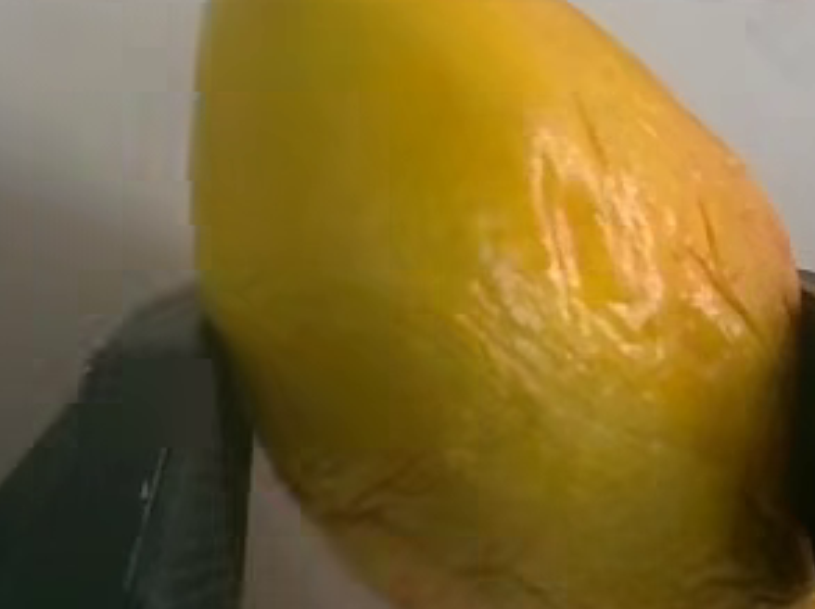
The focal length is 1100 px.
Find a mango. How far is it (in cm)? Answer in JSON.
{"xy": [513, 368], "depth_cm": 6.9}
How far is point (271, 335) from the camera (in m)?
0.07
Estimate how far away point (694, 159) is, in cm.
8.1
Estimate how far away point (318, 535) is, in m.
0.08
